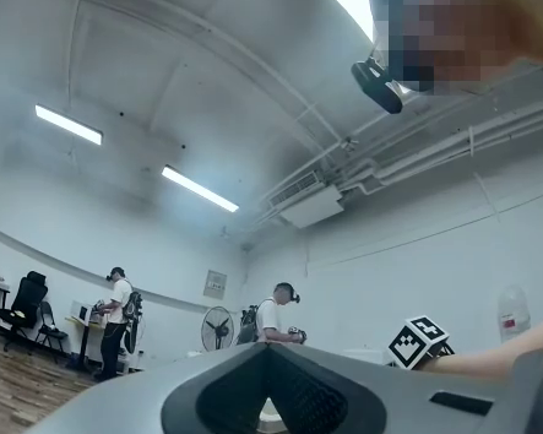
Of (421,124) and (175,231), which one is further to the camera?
(175,231)

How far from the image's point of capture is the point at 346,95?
2036 millimetres

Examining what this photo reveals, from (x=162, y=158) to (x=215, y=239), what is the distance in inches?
80.55

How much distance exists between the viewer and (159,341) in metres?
2.579

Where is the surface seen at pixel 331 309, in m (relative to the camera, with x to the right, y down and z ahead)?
(0.847, 1.266, 2.273)

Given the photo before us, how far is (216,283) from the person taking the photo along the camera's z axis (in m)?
3.718

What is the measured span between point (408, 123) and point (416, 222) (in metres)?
1.251

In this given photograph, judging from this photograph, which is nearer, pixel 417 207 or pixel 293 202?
pixel 417 207

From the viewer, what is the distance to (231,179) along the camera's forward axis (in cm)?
323.8

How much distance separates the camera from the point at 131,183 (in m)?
3.066

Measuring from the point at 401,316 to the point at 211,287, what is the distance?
3.442m

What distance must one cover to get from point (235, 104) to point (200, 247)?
2828 mm

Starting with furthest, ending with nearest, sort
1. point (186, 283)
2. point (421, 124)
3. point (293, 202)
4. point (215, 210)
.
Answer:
1. point (215, 210)
2. point (186, 283)
3. point (293, 202)
4. point (421, 124)

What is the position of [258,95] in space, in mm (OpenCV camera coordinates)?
(-147, -1375, 1940)

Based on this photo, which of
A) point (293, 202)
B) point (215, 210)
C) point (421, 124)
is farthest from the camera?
point (215, 210)

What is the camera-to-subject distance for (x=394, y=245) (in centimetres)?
207.7

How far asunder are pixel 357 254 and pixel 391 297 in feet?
2.516

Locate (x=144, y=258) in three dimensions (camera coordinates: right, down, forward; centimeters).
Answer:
(-237.4, 68.8, 296.2)

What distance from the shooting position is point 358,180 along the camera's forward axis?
7.302 ft

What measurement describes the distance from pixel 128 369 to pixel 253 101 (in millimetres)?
4511

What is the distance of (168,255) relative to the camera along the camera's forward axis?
329.1 centimetres

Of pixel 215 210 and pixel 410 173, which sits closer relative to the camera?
pixel 410 173

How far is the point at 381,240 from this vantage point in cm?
223.7
